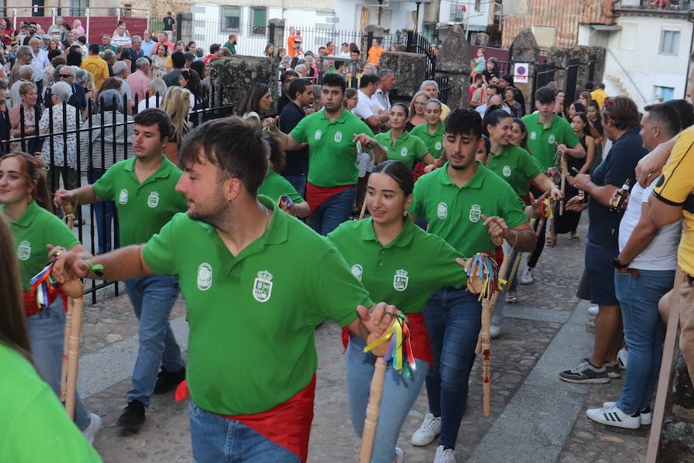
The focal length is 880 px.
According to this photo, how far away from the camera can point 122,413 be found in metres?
5.99

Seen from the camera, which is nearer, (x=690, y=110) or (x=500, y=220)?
(x=500, y=220)

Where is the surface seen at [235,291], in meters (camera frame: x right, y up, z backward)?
(-0.44, -0.24, -3.49)

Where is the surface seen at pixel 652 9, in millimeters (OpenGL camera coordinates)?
(13890, 10133, -41240)

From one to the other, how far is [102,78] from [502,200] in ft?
32.9

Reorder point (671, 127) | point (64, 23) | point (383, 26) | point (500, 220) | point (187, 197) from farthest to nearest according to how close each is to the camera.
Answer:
point (383, 26), point (64, 23), point (671, 127), point (500, 220), point (187, 197)

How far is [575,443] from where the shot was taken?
6.24 metres

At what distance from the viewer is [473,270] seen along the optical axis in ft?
15.9

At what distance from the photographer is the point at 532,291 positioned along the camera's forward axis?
9.98 meters

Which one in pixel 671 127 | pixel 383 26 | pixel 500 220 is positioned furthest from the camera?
pixel 383 26

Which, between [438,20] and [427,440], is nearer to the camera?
[427,440]

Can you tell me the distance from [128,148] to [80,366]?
16.6ft

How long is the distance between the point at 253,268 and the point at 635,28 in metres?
42.7

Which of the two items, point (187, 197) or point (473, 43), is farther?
point (473, 43)

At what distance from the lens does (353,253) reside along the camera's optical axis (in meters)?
4.87

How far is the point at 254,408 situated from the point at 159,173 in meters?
2.89

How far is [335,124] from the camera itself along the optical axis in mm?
8930

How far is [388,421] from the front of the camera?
4.63 m

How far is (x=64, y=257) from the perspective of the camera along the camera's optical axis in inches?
142

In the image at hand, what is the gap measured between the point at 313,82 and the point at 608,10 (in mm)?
35912

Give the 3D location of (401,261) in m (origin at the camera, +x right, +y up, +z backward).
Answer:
(0.29, -0.16, -4.84)

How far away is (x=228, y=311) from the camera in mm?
3503

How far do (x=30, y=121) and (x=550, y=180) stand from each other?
243 inches
